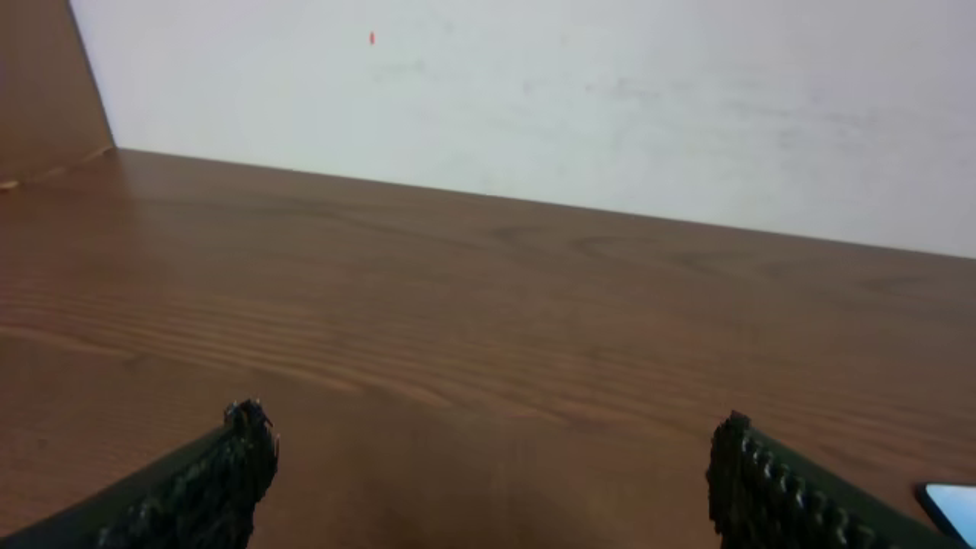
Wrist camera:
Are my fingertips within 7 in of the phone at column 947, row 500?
nope

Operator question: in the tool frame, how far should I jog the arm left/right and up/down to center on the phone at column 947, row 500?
right by 10.6 in, down by 6.9 in

